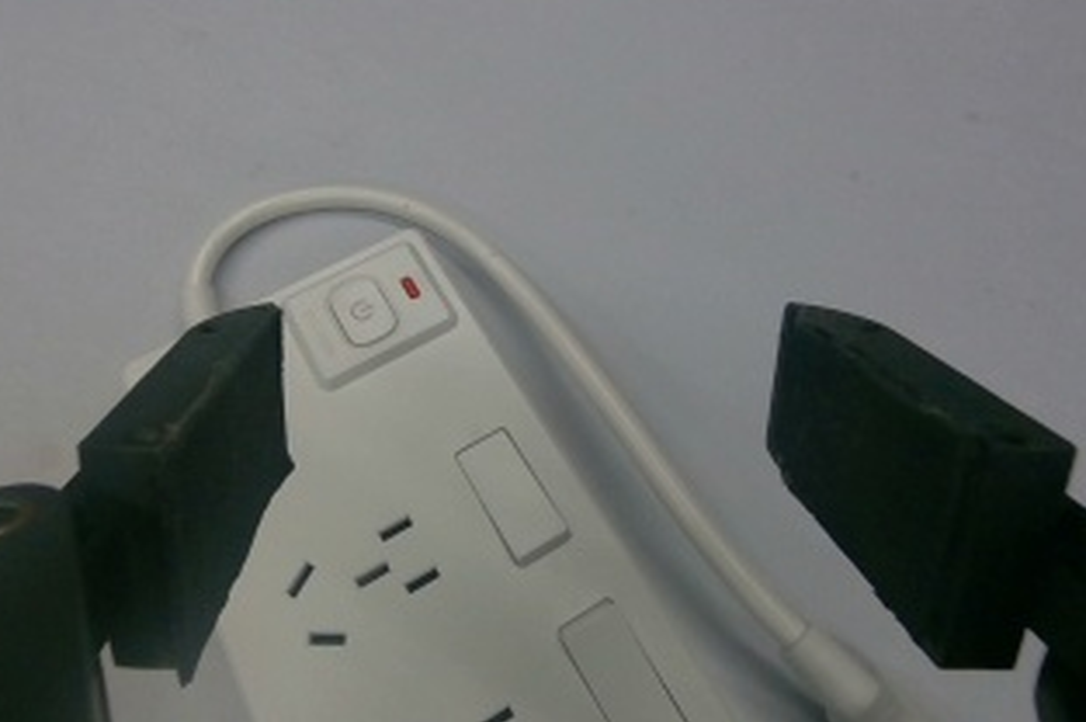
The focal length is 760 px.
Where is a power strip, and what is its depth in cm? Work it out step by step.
Position in the image: (449, 602)
Endpoints: (240, 685), (567, 464)
Span in the image = sqrt((567 - 240)**2 + (685 - 464)**2) = 395 px
Real span ~ 8.4 cm
Distance = focal length * real span / span in the image = 760 * 8.4 / 395 = 16.2 cm
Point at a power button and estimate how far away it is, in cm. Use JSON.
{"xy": [362, 310], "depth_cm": 19.2}
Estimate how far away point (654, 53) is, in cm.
27.0
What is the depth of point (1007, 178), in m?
0.242
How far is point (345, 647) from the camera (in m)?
0.157
